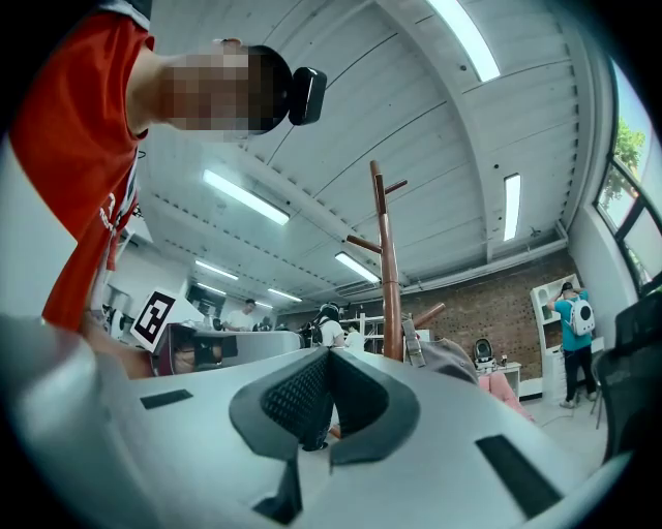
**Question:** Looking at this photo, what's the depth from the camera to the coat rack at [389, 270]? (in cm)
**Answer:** 30.9 cm

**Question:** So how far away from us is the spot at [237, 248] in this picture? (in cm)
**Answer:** 336.1 cm

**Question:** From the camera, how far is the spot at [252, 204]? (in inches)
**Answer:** 69.7 in

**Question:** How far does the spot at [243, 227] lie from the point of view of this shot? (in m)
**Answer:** 2.736 m

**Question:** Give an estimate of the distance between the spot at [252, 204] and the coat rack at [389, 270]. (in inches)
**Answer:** 78.4 in

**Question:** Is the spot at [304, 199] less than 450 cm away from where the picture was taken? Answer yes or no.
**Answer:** Yes

